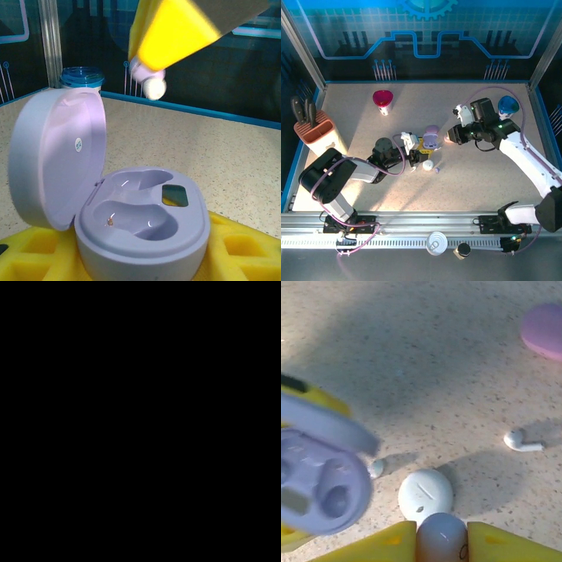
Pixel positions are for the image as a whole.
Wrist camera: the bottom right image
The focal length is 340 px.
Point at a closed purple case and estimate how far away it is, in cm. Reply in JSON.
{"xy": [558, 332], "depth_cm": 27.6}
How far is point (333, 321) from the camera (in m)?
0.408
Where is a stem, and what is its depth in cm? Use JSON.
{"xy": [531, 447], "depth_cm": 28.1}
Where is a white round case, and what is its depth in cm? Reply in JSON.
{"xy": [425, 496], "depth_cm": 28.9}
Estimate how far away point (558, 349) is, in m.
0.274
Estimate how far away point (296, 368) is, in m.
0.411
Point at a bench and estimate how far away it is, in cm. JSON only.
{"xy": [445, 307], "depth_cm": 35.3}
